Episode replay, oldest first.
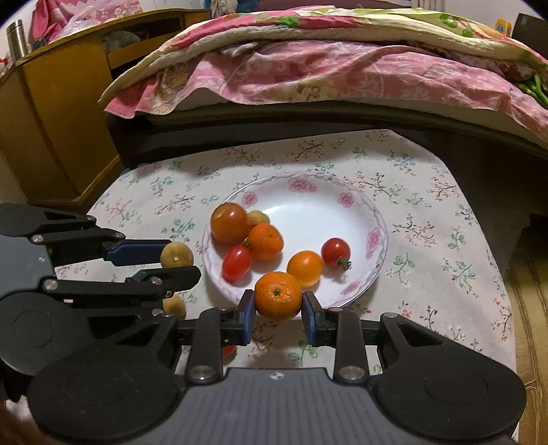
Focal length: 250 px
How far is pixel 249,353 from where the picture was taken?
Roughly 21 cm from the viewpoint.

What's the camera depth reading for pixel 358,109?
The depth is 35 cm.

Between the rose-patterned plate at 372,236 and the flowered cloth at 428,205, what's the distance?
About 11 cm apart.

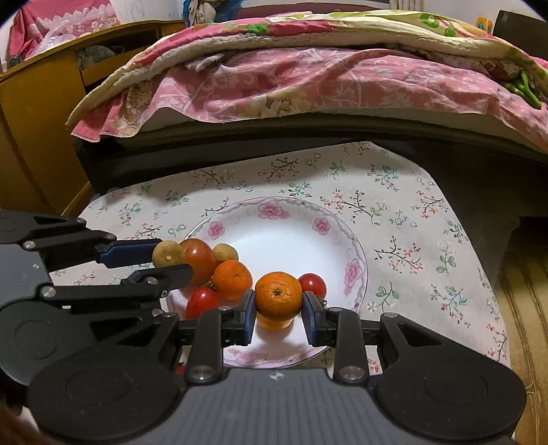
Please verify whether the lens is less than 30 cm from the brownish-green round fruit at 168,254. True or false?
True.

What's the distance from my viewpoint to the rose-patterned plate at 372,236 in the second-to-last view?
The camera is 25 cm from the rose-patterned plate at 372,236 in the second-to-last view.

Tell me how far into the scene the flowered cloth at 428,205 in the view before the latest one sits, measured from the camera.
Maybe 28 cm.

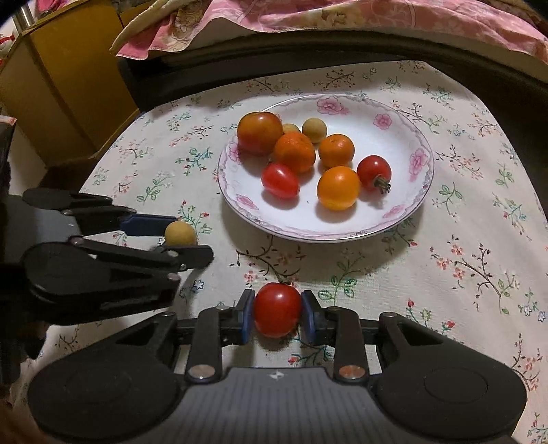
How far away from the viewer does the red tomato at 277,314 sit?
That's 13 cm.

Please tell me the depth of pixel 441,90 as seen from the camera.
I'd say 26 cm.

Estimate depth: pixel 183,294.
Approximately 19 cm.

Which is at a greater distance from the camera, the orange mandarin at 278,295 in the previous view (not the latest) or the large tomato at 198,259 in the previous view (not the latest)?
It's the large tomato.

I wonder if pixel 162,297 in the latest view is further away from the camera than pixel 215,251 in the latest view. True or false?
False.

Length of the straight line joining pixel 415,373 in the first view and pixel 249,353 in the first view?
It's about 18 cm.

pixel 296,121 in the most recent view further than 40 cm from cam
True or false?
False.

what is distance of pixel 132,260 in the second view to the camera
Approximately 16 cm.

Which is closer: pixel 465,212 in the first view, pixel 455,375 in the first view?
Pixel 455,375 in the first view is closest.

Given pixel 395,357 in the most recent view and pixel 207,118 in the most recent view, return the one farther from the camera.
My answer is pixel 207,118 in the most recent view.

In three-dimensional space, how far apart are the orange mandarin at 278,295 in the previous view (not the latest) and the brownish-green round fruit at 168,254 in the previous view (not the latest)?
Around 9 cm, point to point.

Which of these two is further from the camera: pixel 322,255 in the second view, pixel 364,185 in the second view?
The farther one is pixel 364,185 in the second view.

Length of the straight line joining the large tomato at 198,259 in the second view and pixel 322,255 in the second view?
Roughly 12 cm in a straight line.

